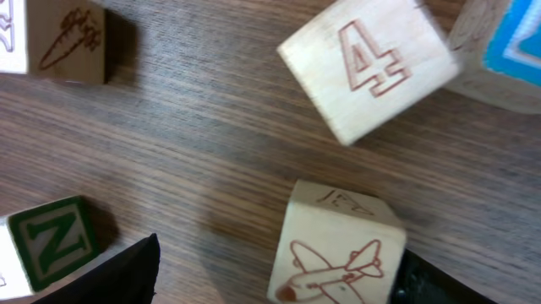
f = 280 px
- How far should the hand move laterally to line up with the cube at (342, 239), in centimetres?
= right by 2.0
